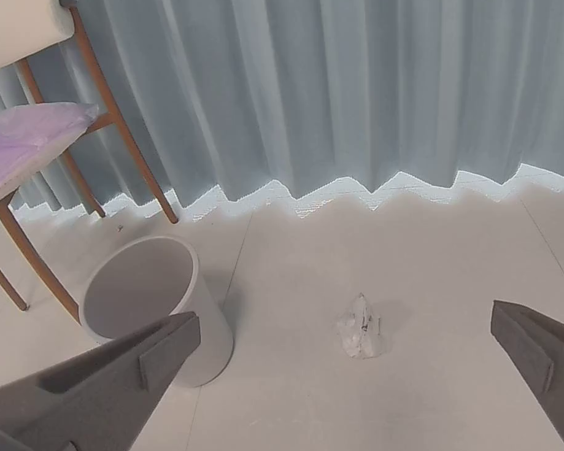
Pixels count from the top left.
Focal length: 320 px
3D dist point (285, 219) to point (246, 51) = 47.8 centimetres
depth of point (246, 51) = 72.8 centimetres
point (285, 219) z distance from camera = 94.5 centimetres
point (431, 219) range from camera = 80.3 centimetres
lens-to-point (119, 97) distance = 80.6 centimetres
depth reading for point (220, 110) = 81.1 centimetres
point (346, 287) depth value = 72.5 centimetres
